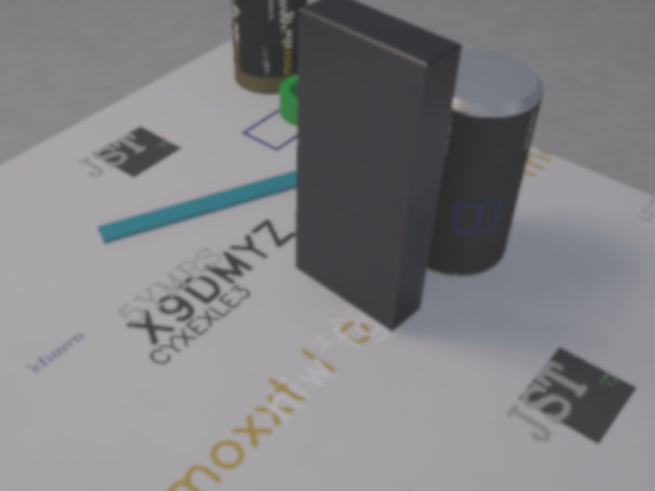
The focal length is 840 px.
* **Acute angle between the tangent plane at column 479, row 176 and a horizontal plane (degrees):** 90 degrees
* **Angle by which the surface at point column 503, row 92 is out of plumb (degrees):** 90 degrees
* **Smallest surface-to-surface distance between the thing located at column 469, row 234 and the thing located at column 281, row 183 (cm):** 6.5 cm
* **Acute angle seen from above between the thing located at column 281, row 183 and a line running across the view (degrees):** 27 degrees
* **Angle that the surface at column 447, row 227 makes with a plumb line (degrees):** 0 degrees
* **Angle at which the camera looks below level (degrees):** 41 degrees
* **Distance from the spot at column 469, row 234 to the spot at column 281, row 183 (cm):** 14.6 cm
